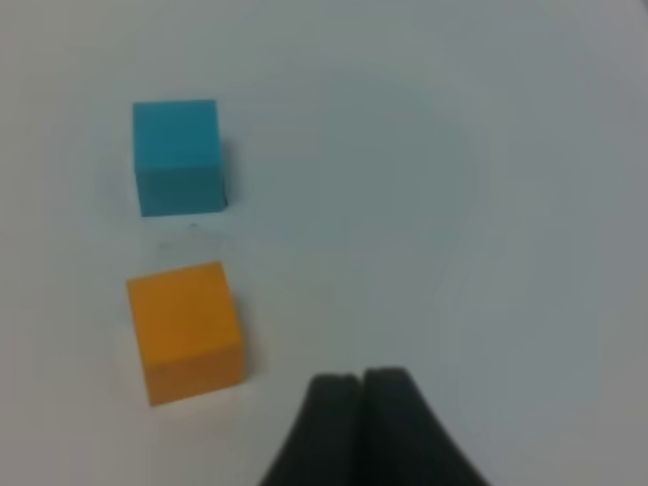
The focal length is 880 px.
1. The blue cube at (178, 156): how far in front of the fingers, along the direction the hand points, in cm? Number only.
29.0
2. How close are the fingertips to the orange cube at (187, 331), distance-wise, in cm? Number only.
24.2
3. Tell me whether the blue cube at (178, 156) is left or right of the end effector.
left
